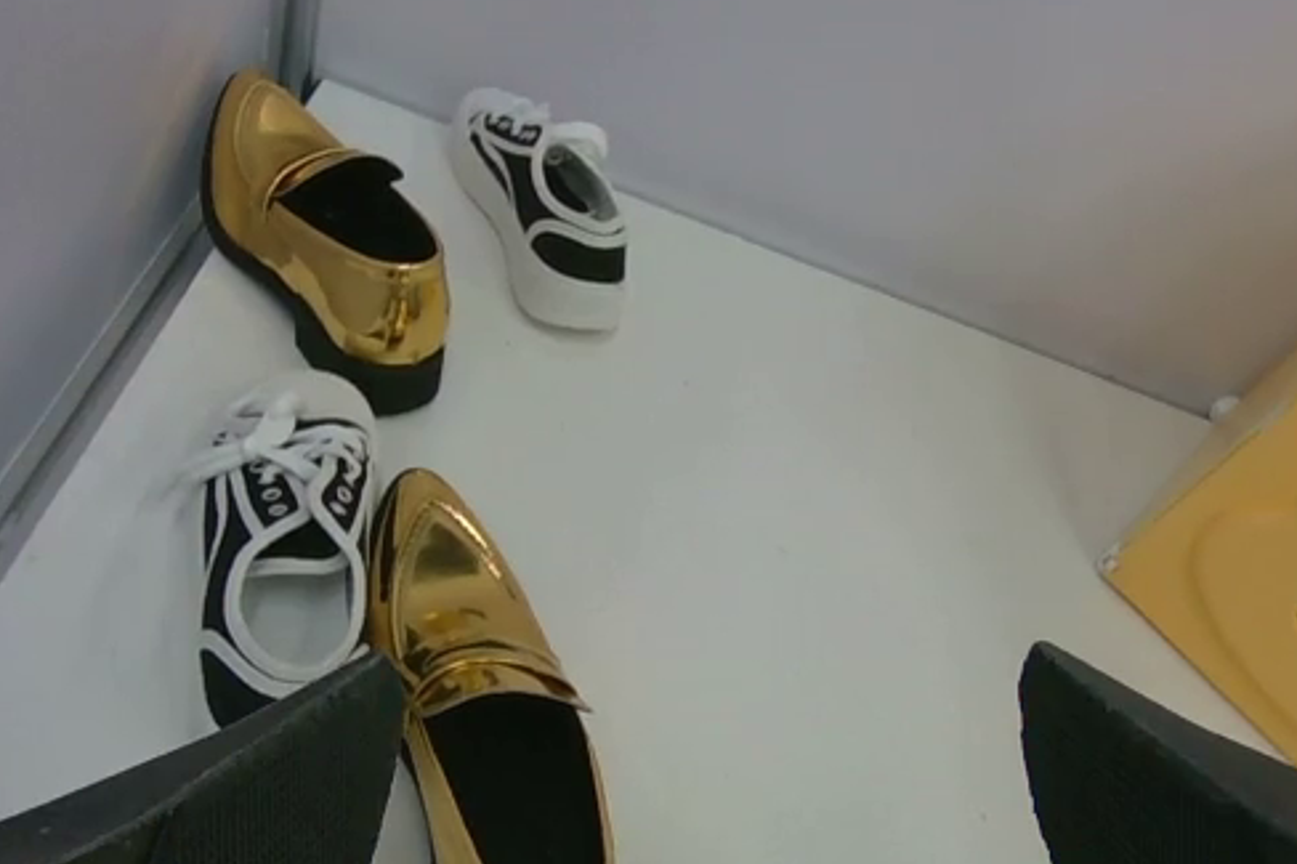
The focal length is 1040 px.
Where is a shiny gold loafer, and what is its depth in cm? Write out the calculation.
Position in the image: (306, 211)
Edge pixels: (269, 287), (395, 188)
Size in the image = sqrt((395 - 269)^2 + (287 - 188)^2) = 160 px
True size: about 9.9 cm
Distance = focal length * true size / size in the image = 1040 * 9.9 / 160 = 64.3 cm
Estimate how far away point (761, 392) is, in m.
0.79
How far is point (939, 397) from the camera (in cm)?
87.2
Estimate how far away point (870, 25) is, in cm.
78.4
